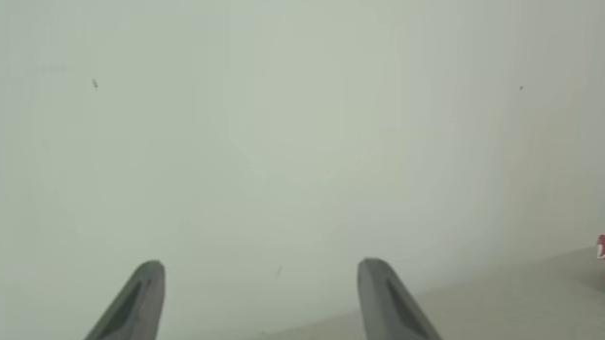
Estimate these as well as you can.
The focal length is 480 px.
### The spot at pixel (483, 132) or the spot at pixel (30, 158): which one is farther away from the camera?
the spot at pixel (483, 132)

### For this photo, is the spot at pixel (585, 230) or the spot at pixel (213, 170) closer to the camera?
the spot at pixel (213, 170)

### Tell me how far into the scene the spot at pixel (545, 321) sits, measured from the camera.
17.9 inches

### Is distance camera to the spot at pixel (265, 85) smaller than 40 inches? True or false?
true

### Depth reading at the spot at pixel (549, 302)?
19.4 inches

